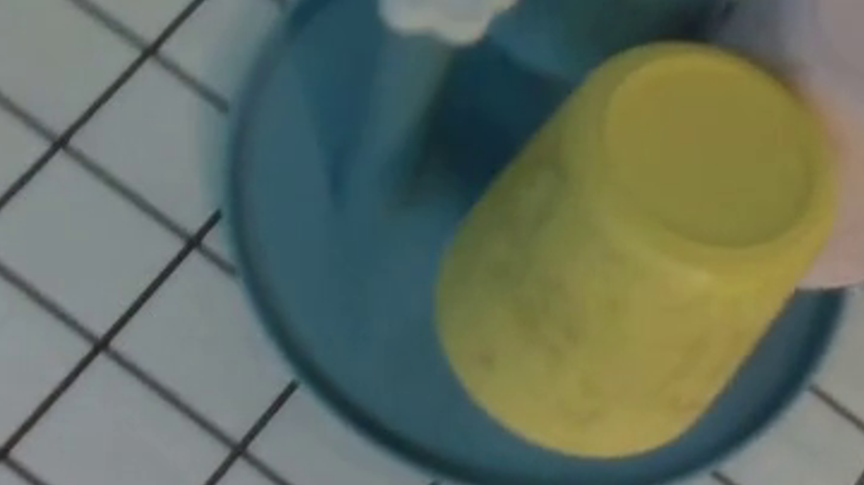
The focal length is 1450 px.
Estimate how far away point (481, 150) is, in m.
0.437
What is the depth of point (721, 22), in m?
0.368
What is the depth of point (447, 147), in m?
0.436
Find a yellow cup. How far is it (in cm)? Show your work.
Position in the image: (642, 253)
Endpoints: (515, 159), (757, 340)
Apparent span = √((757 − 515)² + (340 − 159)²) = 302 px
Physical span ≈ 6.4 cm
Depth = focal length × physical span ÷ apparent span = 1450 × 6.4 ÷ 302 = 30.7 cm
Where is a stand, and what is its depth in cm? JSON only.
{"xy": [310, 229], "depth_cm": 42.3}
